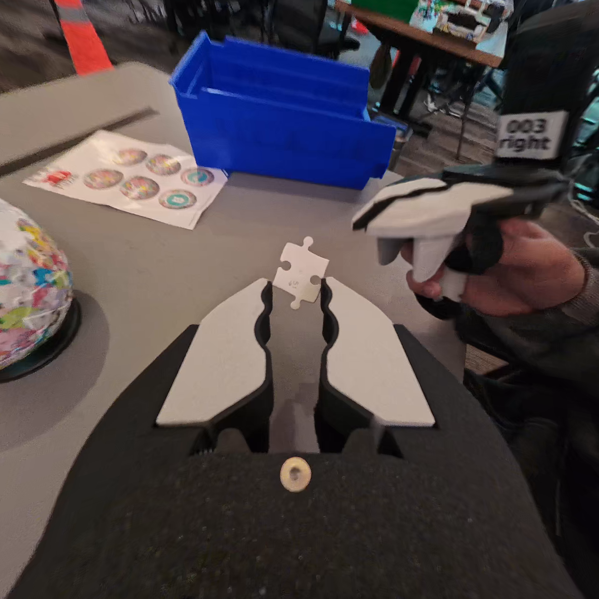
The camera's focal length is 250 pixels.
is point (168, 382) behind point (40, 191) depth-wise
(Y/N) N
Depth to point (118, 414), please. 6.4 cm
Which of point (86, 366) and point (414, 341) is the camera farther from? Point (86, 366)
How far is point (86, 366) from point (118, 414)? 20.0 cm
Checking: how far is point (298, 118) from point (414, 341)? 33.6 cm
